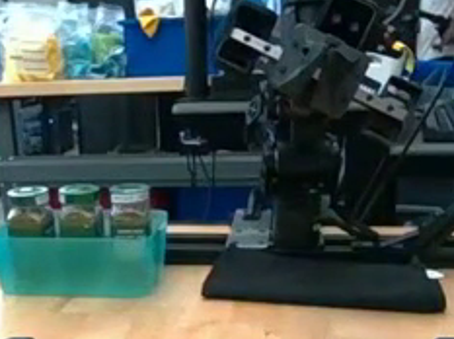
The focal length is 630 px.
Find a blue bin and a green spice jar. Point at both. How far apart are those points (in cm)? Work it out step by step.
Blue bin: at (106, 267), depth ≈ 67.1 cm
Green spice jar: at (28, 219), depth ≈ 68.3 cm
Offset across the image ≈ 10.0 cm
Depth offset = 68.3 − 67.1 = 1.2 cm
Total distance = √(offset across the image² + depth offset²) = √(10.0² + 1.2²) = 10.1 cm
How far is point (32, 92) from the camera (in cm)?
242.2
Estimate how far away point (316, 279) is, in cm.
67.3
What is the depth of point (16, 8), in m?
2.392
